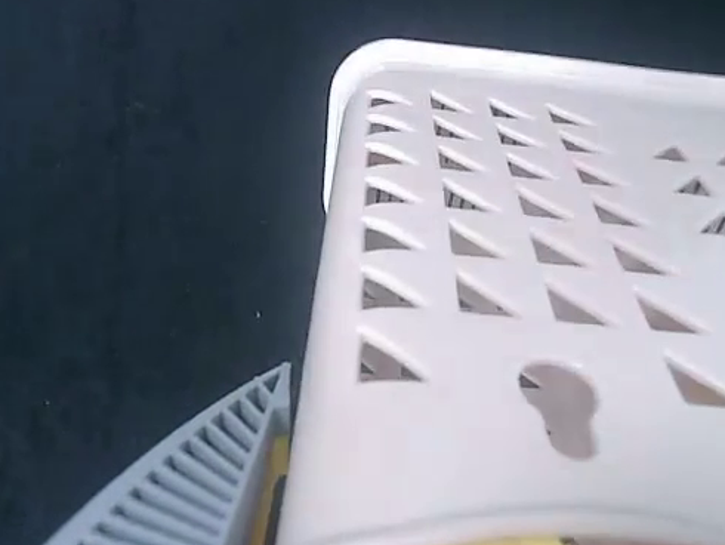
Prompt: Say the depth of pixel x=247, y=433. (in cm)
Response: 11.0

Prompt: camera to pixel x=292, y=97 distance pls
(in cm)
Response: 23.6

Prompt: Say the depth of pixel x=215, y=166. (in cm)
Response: 23.6

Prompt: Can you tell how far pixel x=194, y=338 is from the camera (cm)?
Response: 23.4

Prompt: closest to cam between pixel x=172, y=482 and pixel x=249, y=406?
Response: pixel x=172, y=482

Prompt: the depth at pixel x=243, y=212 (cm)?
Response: 23.6

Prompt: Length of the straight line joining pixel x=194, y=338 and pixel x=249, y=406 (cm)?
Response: 12.3

